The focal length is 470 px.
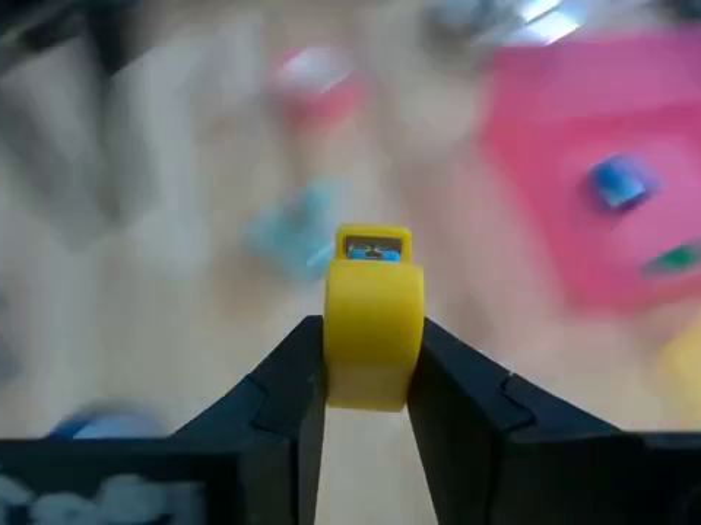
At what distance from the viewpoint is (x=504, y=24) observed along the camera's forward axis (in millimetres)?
385

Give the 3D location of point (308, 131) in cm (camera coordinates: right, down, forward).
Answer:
(-3.2, -9.8, 35.5)

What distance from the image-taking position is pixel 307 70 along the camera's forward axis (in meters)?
0.370

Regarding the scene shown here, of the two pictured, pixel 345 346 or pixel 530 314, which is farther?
pixel 530 314

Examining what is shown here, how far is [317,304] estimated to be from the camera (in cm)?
28.2

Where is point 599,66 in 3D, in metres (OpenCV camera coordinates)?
(0.191, -0.151, 0.372)

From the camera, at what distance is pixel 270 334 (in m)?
0.267

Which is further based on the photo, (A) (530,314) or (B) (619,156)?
(B) (619,156)

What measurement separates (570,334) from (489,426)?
253 millimetres

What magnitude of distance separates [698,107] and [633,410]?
29.5 centimetres

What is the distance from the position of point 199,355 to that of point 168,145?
162 mm

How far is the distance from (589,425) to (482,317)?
233 mm

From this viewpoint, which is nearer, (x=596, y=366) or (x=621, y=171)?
(x=596, y=366)

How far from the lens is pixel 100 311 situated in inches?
10.29

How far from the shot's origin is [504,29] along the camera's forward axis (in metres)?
0.390

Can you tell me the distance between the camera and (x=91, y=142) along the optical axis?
326mm

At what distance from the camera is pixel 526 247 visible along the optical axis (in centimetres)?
32.2

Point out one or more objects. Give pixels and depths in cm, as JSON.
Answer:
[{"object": "small yellow stapler", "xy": [373, 315], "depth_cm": 8.5}]
